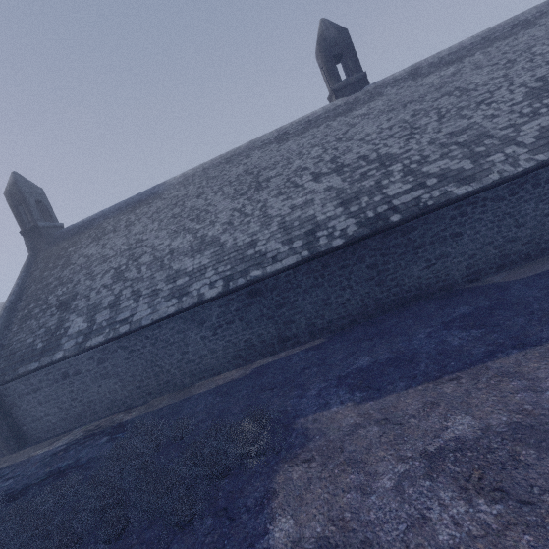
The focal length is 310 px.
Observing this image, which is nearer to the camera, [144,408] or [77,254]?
[144,408]

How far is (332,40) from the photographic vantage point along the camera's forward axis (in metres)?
15.7

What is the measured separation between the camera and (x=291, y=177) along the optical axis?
1375 cm

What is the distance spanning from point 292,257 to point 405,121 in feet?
26.8

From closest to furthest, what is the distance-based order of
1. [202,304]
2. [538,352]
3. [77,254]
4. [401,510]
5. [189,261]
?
[401,510]
[538,352]
[202,304]
[189,261]
[77,254]

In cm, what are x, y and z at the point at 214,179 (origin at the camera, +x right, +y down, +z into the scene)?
(-310, -488, 1585)

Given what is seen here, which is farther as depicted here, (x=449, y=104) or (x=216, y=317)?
(x=449, y=104)

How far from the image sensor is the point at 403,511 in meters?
4.37

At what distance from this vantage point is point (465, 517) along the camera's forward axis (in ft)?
13.2

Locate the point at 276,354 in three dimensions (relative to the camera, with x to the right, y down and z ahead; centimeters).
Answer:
(4, 290, 1160)

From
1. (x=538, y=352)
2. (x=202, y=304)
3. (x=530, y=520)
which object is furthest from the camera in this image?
(x=202, y=304)

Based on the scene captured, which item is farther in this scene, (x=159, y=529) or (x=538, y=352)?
(x=538, y=352)

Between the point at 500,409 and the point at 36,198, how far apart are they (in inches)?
891

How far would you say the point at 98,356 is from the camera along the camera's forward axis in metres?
12.1

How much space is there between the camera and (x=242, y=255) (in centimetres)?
1190

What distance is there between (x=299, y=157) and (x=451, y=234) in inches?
290

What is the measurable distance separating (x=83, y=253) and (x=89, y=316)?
4.51 m

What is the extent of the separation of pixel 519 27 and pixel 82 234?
23.9 meters

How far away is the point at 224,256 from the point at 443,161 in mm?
8668

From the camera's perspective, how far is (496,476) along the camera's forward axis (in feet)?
14.2

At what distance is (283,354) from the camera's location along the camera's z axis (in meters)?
11.4

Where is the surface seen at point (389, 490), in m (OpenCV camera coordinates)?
(1.67, 3.16, 4.74)

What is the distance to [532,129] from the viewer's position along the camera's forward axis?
424 inches
